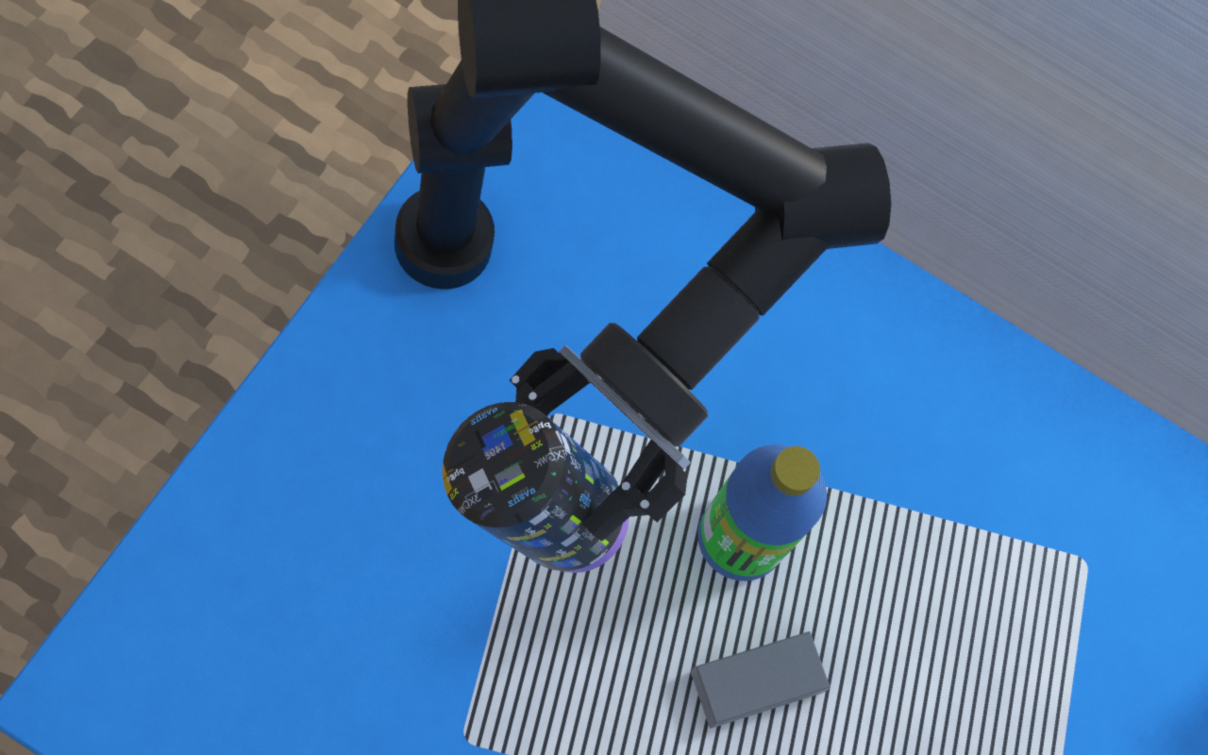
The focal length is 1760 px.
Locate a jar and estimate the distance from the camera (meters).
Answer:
[529, 486], 0.911 meters

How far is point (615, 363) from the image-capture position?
0.950m

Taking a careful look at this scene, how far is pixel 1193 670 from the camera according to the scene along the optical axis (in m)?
1.313

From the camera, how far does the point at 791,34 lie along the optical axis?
161.2cm

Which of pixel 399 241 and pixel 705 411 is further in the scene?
pixel 399 241

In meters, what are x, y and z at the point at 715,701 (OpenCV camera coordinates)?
(0.078, 0.226, 1.232)

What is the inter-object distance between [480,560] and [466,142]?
0.327m

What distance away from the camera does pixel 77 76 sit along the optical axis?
7.813 feet

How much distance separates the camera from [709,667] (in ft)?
4.067

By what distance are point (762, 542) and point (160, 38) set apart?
1.533m

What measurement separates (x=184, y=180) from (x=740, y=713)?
1.388 meters

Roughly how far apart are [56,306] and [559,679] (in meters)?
1.260

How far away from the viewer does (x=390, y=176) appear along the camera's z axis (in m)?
2.396

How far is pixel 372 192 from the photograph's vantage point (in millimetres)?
2383

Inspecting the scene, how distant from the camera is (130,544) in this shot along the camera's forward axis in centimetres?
123.4

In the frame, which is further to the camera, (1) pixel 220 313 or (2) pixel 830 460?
(1) pixel 220 313

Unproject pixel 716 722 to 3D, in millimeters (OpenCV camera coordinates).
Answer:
(78, 240, 1227)

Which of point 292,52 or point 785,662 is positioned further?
point 292,52
